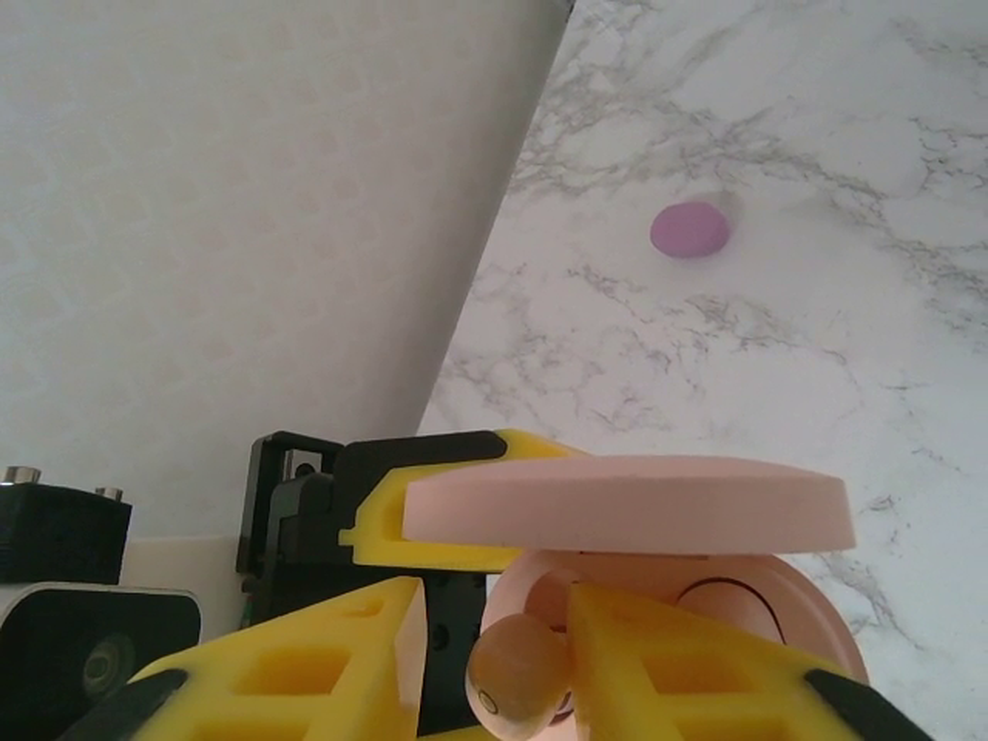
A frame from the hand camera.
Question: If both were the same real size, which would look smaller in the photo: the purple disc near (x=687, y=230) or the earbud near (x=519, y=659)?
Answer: the purple disc

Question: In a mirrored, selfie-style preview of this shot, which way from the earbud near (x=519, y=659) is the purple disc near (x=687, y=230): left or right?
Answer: left

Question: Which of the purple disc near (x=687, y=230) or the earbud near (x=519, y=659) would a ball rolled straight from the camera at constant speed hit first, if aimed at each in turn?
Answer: the earbud

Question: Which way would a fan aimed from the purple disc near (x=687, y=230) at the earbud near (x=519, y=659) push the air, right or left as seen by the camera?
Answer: left

